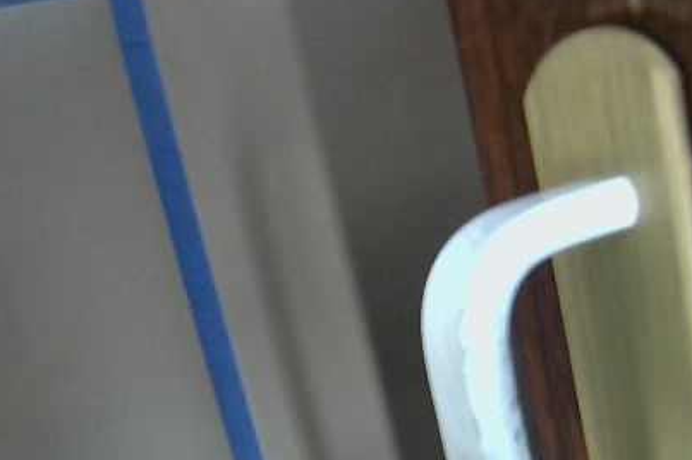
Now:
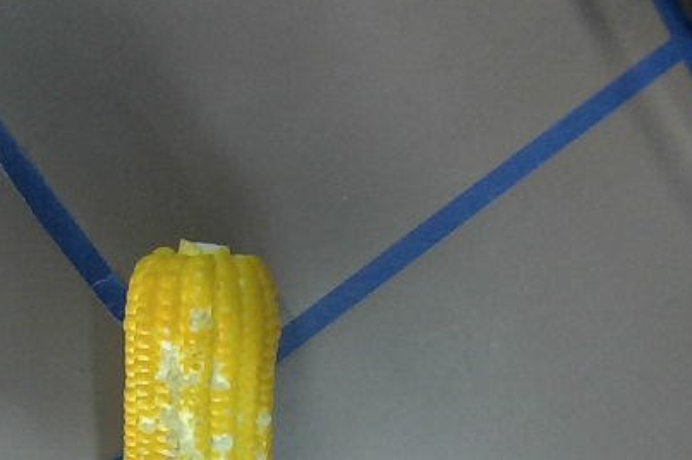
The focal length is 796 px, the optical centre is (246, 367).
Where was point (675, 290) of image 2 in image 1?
out of view
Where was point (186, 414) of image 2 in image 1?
out of view
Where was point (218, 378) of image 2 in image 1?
out of view
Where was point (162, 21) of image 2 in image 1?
out of view
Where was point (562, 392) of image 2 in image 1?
out of view
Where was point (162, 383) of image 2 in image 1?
out of view
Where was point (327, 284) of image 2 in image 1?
out of view
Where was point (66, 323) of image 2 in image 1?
out of view
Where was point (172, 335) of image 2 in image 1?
out of view
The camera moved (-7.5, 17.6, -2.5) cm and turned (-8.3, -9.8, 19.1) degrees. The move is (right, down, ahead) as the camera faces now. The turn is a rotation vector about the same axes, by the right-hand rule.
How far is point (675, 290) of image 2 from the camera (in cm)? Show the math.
Same point in image 1: out of view, so can't triangulate
Depth: about 32.7 cm
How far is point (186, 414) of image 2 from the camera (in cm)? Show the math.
Same point in image 1: out of view, so can't triangulate
Depth: about 24.3 cm
